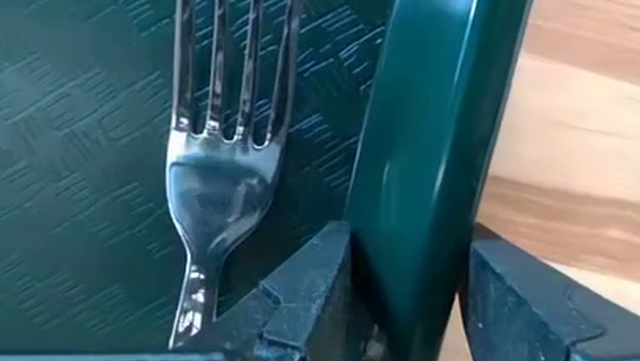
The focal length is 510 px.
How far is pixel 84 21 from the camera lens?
0.388 ft

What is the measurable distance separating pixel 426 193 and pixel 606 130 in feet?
0.16

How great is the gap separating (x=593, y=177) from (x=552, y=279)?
4.6 centimetres

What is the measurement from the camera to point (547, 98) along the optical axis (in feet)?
0.35

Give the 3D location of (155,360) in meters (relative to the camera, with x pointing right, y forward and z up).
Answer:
(-0.011, 0.037, -0.012)

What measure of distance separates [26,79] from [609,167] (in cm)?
13.4

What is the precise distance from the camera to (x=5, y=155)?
12.3cm

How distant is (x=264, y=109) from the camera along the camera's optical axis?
117 mm

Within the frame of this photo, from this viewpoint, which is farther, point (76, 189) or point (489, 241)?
point (76, 189)

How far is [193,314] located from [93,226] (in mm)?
31

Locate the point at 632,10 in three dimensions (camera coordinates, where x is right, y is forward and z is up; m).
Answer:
(0.067, 0.102, 0.036)

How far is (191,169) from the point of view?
118mm

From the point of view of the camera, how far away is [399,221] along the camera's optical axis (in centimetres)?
9.7

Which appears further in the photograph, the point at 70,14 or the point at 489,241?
the point at 70,14

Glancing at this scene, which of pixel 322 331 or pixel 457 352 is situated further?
pixel 457 352

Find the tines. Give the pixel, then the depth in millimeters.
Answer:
[224, 27], 115 millimeters

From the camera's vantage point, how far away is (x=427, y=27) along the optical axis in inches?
3.80

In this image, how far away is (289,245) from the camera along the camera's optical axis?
12.2 cm
